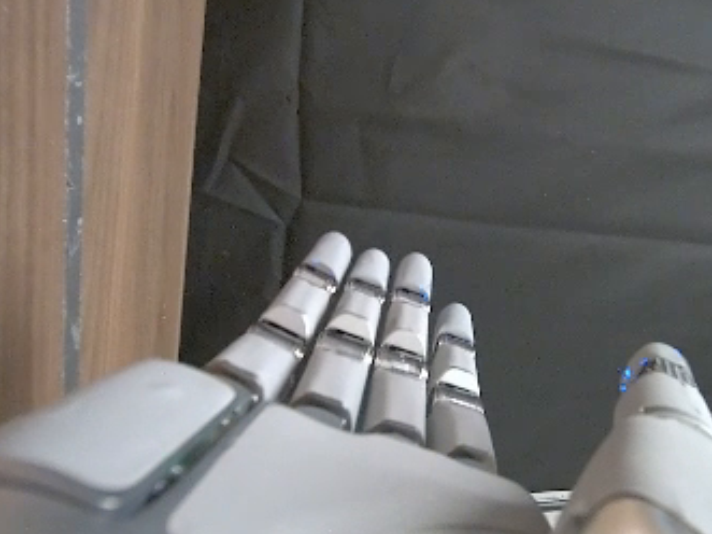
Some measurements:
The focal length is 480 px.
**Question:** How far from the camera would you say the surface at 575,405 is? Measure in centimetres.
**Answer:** around 66.6 centimetres

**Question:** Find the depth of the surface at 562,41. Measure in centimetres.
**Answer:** around 55.1 centimetres

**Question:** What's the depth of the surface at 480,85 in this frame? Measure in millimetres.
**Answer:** around 552 millimetres

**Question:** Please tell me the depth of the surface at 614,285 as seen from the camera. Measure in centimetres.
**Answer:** around 62.7 centimetres

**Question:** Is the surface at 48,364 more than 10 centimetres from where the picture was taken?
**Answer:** yes

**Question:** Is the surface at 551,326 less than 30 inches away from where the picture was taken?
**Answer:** yes

